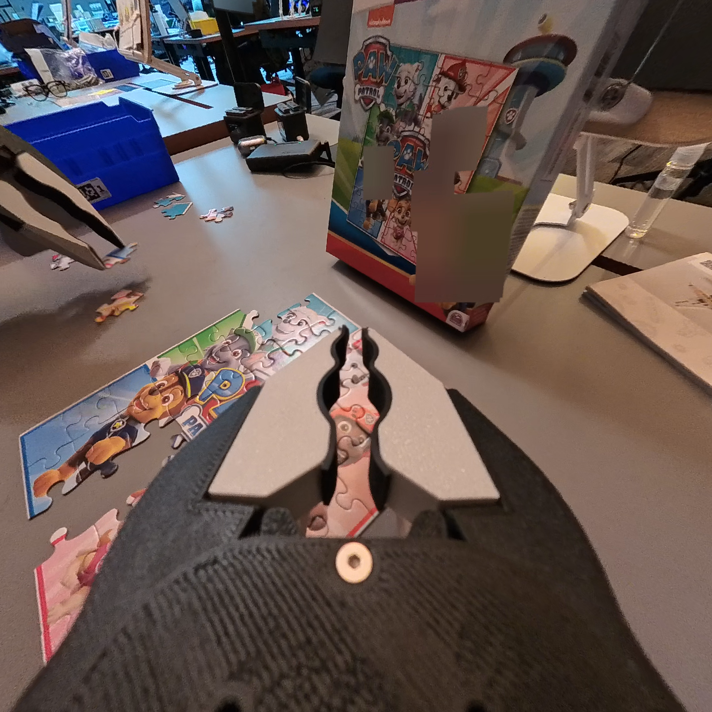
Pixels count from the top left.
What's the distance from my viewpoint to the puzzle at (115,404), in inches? 9.6
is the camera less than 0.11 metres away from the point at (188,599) yep
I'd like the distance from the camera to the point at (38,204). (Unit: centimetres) 30.5
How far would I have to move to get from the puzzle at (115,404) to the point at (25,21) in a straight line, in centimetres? 271.6
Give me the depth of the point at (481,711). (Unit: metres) 0.037
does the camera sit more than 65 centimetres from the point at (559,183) nope
